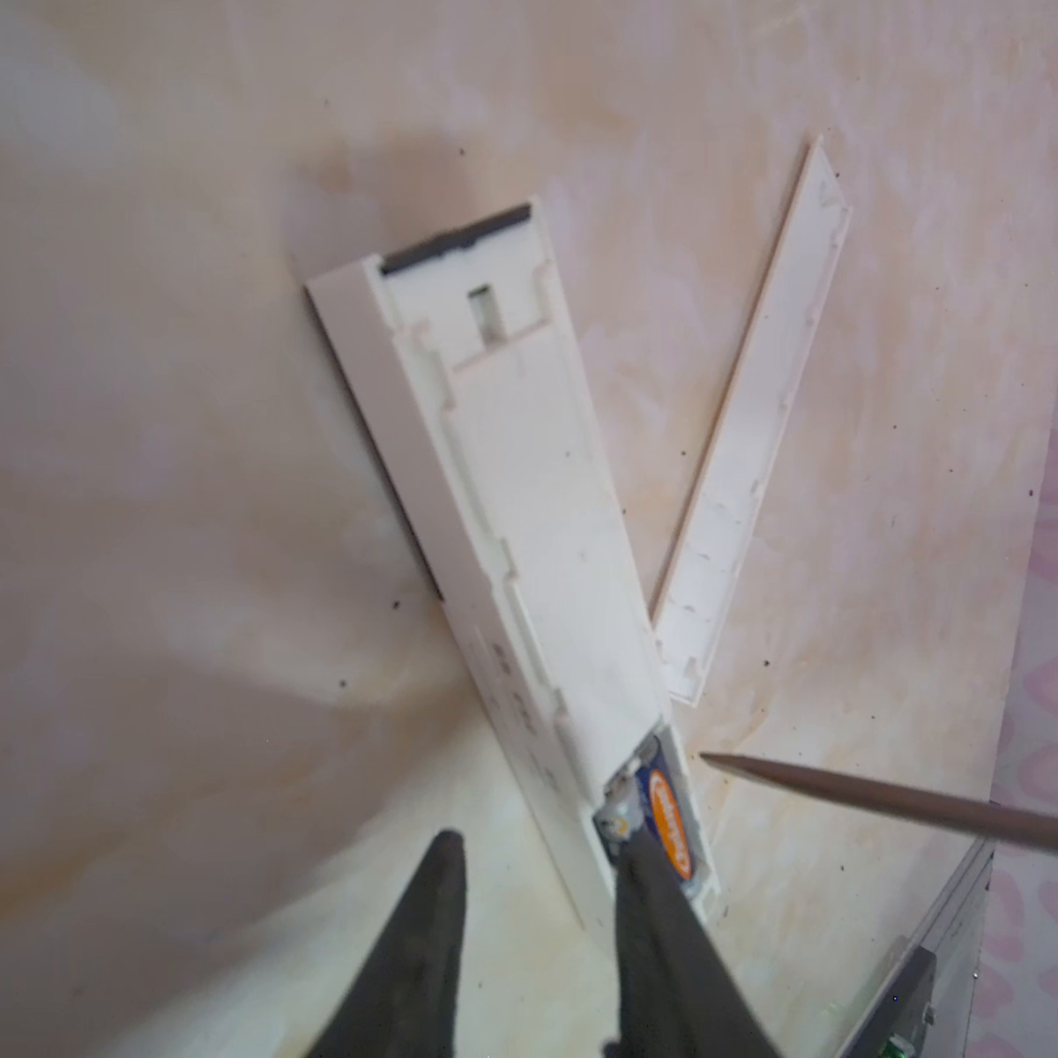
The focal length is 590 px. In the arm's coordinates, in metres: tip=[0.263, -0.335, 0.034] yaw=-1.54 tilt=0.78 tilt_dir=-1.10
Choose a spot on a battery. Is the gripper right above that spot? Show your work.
Battery: pixel (671, 825)
Going straight down, the gripper lands at: (444, 797)
Error right in the picture ≈ 0.042 m
Error up in the picture ≈ -0.013 m
Picture right, in the arm's axes = (cos(yaw), sin(yaw)) = (cos(-1.54), sin(-1.54)) = (0.031, -1.000)
Picture up, in the arm's axes = (-sin(yaw), cos(yaw)) = (1.000, 0.031)
Move = error right * picture right + error up * picture up = 0.042 * (0.031, -1.000) + (-0.013) * (1.000, 0.031) = (-0.012, -0.042) m
Goal = tip + move = (0.263, -0.335) + (-0.012, -0.042) = (0.251, -0.377) m
Length of the move = sqrt((-0.012)^2 + (-0.042)^2) = 0.044 m
Lined up (within 0.02 m)? 0.044 >= 0.02, so no
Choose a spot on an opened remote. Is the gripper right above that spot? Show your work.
Opened remote: pixel (512, 477)
Going straight down, the gripper lands at: (444, 797)
Error right in the picture ≈ -0.002 m
Error up in the picture ≈ 0.059 m
Picture right, in the arm's axes = (cos(yaw), sin(yaw)) = (cos(-1.54), sin(-1.54)) = (0.031, -1.000)
Picture up, in the arm's axes = (-sin(yaw), cos(yaw)) = (1.000, 0.031)
Move = error right * picture right + error up * picture up = -0.002 * (0.031, -1.000) + 0.059 * (1.000, 0.031) = (0.059, 0.004) m
Goal = tip + move = (0.263, -0.335) + (0.059, 0.004) = (0.322, -0.331) m
Length of the move = sqrt(0.059^2 + 0.004^2) = 0.059 m
Lined up (within 0.02 m)? 0.059 >= 0.02, so no
